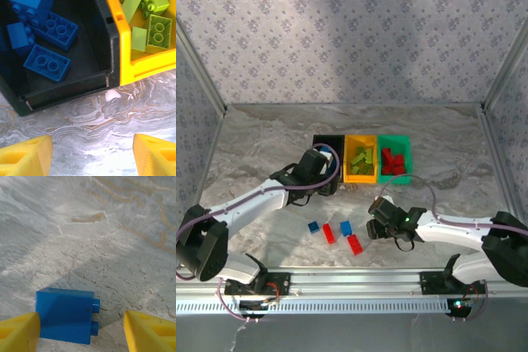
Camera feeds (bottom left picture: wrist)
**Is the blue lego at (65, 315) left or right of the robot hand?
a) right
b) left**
b)

